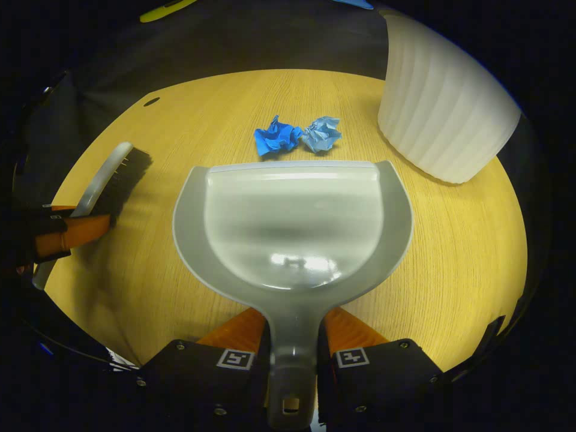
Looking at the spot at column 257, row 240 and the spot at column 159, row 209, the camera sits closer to the spot at column 257, row 240.
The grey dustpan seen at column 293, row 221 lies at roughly 0.164m from the camera.
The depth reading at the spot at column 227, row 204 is 0.172m.
